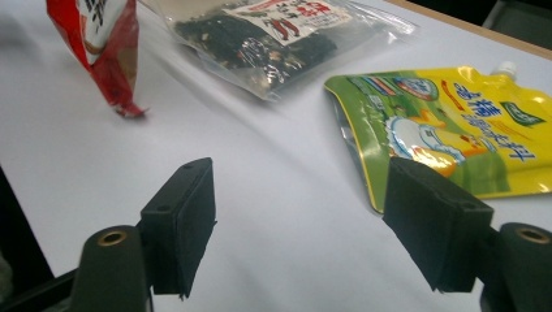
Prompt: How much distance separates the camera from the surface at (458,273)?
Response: ~7.0 centimeters

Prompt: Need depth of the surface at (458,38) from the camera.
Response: ~36.8 centimeters

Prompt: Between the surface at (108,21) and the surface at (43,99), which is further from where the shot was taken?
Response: the surface at (43,99)

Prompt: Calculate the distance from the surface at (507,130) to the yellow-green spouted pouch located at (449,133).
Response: ~5.6 centimeters

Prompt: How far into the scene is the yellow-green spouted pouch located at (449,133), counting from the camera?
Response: ~20.8 centimeters

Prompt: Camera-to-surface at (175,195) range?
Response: ~7.4 centimeters

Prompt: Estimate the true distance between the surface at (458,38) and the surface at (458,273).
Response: ~40.0 centimeters

